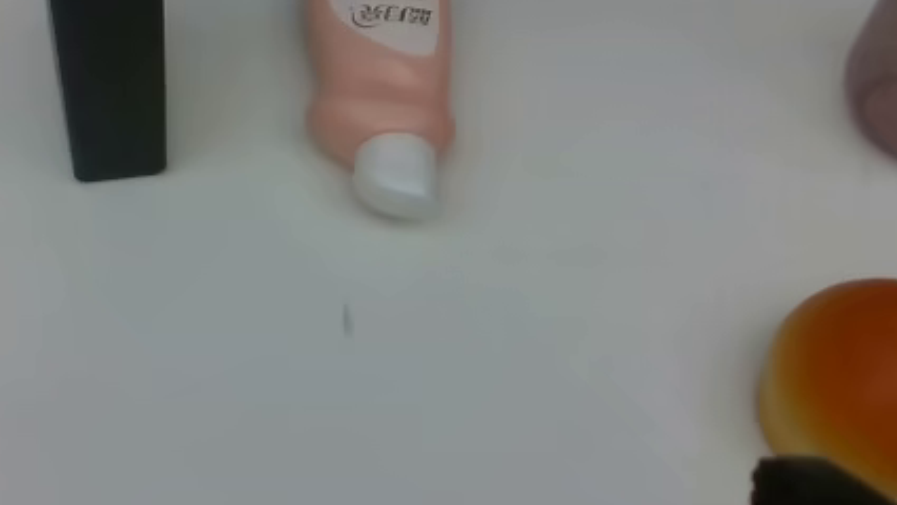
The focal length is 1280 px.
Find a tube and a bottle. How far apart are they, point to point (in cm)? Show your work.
Tube: at (378, 68), depth ≈ 44.6 cm
Bottle: at (102, 15), depth ≈ 38.0 cm
Difference in the image plane ≈ 8.7 cm
Depth difference = 44.6 - 38.0 = 6.6 cm
Distance = √(difference in the image plane² + depth difference²) = √(8.7² + 6.6²) = 10.9 cm
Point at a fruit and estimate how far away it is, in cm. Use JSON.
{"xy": [868, 356], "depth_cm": 36.6}
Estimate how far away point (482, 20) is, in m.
0.505
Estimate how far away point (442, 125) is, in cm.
44.2
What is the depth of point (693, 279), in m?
0.441
